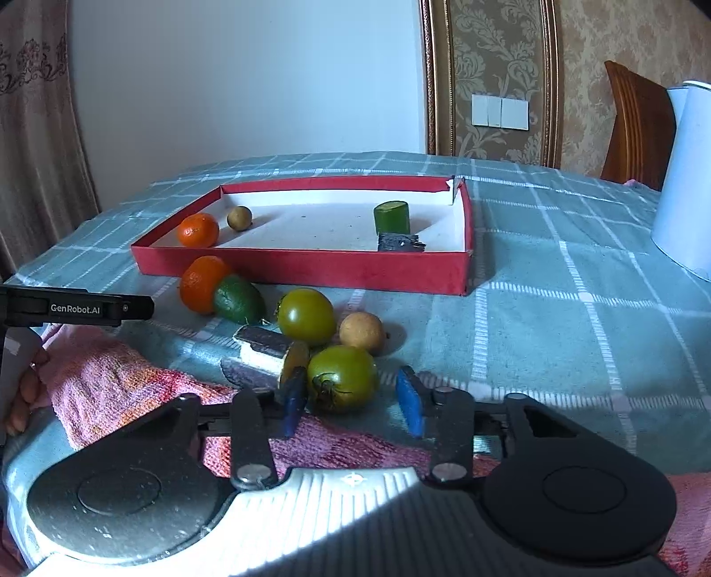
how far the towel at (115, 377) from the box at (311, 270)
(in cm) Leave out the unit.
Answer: 15
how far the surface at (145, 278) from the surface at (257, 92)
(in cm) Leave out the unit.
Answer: 79
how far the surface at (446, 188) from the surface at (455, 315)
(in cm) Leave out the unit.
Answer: 20
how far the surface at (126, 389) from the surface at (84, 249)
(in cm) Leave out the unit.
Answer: 40
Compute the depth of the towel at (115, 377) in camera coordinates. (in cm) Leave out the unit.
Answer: 15
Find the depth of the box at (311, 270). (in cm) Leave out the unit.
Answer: 24
